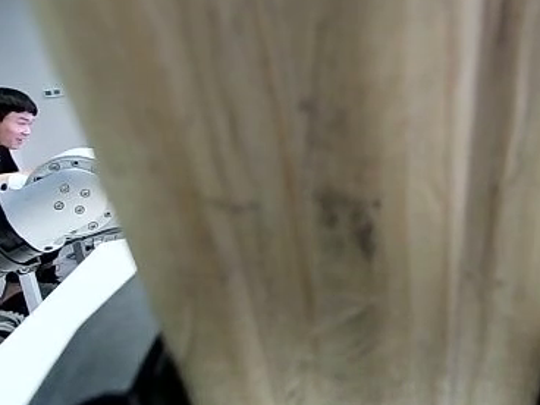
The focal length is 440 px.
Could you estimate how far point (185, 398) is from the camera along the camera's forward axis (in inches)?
2.62

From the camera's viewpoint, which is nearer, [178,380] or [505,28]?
[505,28]

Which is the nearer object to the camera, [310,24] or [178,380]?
[310,24]

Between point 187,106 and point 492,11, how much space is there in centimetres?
3.2

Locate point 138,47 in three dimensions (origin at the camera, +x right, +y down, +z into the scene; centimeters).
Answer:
(-1.3, -1.6, 4.7)

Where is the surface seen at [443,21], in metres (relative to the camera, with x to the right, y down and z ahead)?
(0.017, -0.018, 0.040)

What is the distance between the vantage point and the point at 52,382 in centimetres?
6.5

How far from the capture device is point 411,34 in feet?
0.135

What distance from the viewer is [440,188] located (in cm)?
4.7

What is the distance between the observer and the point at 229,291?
58 mm

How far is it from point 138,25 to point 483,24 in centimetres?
3.4

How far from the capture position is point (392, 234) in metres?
0.051

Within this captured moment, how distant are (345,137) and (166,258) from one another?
0.027 metres

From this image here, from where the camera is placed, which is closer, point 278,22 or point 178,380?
point 278,22

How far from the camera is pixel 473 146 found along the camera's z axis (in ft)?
0.146

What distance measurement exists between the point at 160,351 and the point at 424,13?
54 mm

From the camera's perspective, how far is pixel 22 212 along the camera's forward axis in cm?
33.5

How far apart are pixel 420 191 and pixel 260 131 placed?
0.062 ft

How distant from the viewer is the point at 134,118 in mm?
51

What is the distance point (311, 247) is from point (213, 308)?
0.016 m

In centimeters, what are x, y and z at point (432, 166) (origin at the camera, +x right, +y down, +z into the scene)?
(1.8, -0.4, 4.6)
